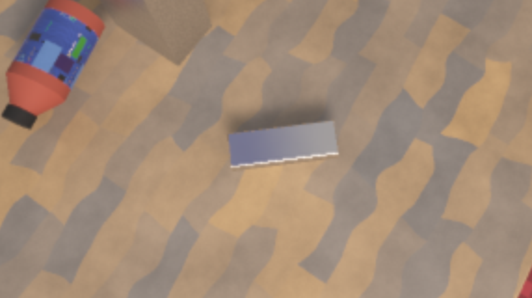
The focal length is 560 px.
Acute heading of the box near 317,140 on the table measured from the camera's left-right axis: 6°
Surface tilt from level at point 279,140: 0°
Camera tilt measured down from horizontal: 73°
